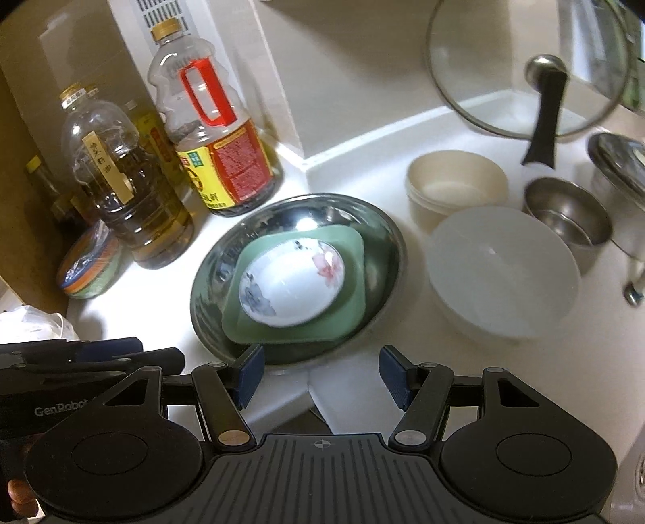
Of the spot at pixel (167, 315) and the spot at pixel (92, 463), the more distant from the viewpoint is the spot at pixel (167, 315).
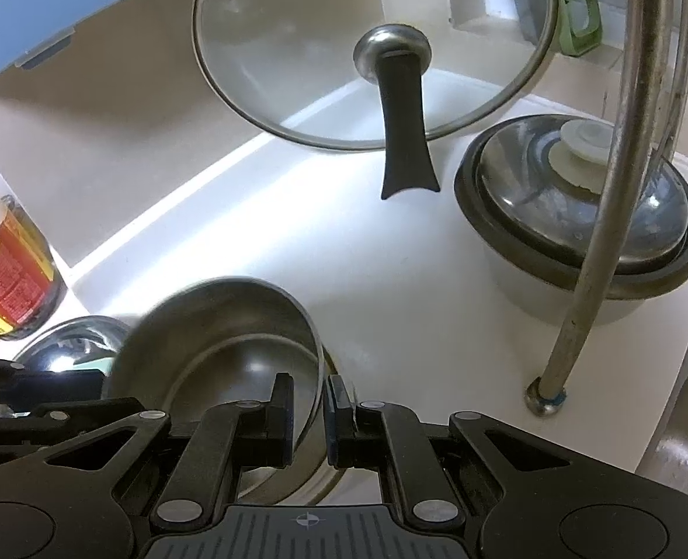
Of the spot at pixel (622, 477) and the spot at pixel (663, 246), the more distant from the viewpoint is the spot at pixel (663, 246).
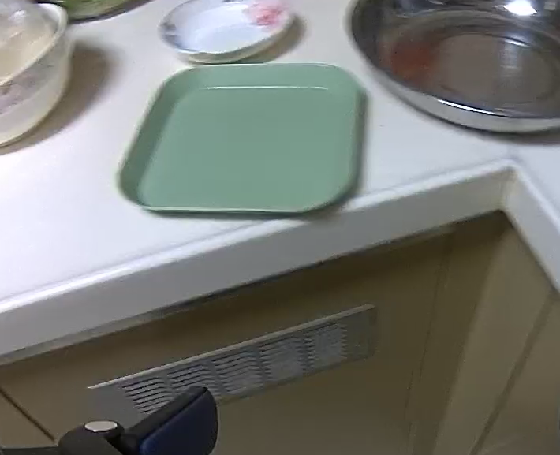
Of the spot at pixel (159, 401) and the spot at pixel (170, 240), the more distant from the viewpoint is the spot at pixel (159, 401).
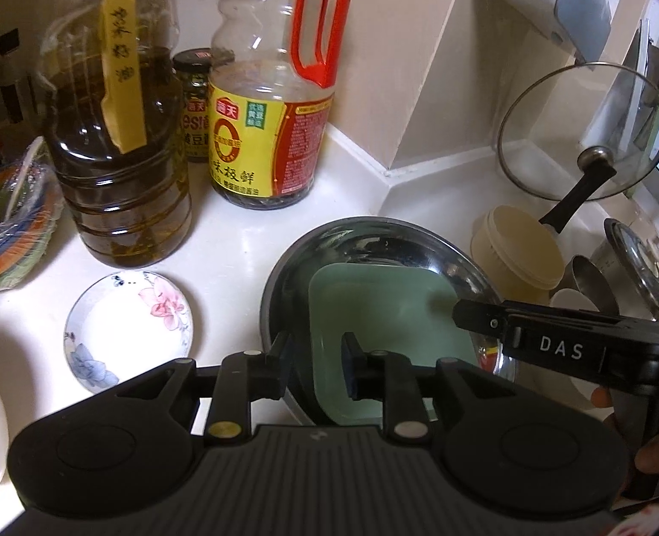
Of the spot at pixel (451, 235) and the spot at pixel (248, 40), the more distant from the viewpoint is the spot at pixel (451, 235).
